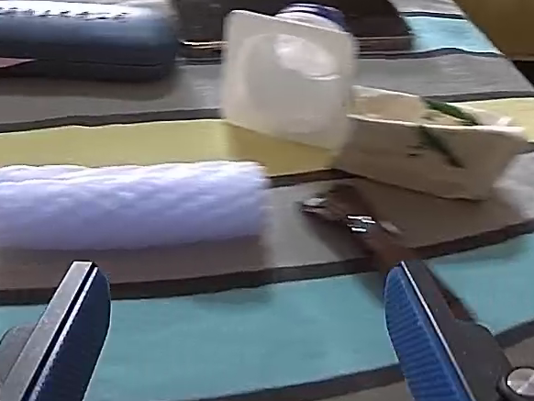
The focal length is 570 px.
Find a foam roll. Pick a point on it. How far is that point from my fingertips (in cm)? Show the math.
Where the fingertips would meet: pixel (251, 272), depth ≈ 13.1 cm
Foam roll: pixel (51, 208), depth ≈ 19.7 cm
Forward = object depth - fingertip depth = 19.7 - 13.1 = 6.6 cm
Right of the fingertips ≈ -7.3 cm
Down from the fingertips ≈ -0.4 cm
Distance = sqrt(forward^2 + right^2 + down^2) = sqrt(6.6^2 + (-7.3)^2 + (-0.4)^2) = 9.8 cm
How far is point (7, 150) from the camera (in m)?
0.256
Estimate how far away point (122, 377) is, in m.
0.177
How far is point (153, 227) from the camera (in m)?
0.207
